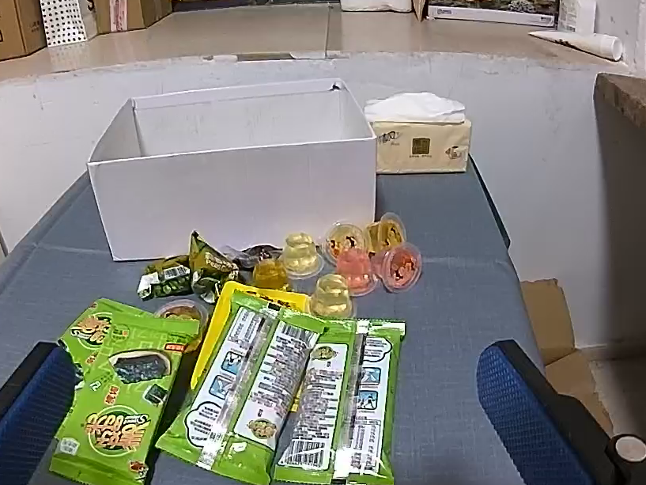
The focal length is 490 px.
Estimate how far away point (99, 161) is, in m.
0.45
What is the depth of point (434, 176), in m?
0.62
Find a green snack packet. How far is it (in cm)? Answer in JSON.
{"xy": [123, 350], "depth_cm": 35.9}
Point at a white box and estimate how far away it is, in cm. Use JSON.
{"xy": [251, 164], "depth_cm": 45.6}
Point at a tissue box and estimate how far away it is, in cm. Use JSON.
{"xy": [409, 147], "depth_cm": 60.7}
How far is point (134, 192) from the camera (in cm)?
46.7
